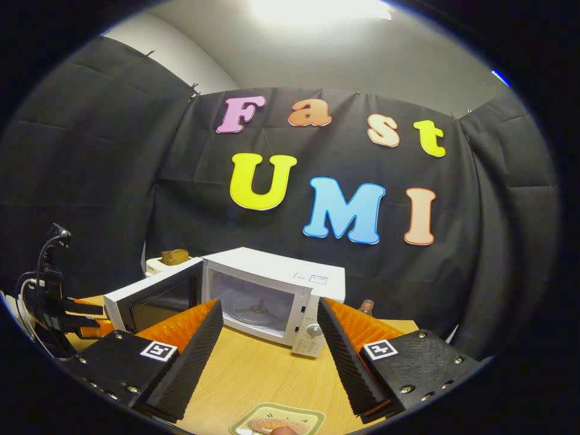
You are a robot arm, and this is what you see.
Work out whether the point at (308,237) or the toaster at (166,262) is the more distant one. point at (308,237)
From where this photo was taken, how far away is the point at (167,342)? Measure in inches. 2.7
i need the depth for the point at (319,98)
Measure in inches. 37.4
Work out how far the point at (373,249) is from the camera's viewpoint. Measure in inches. 33.2
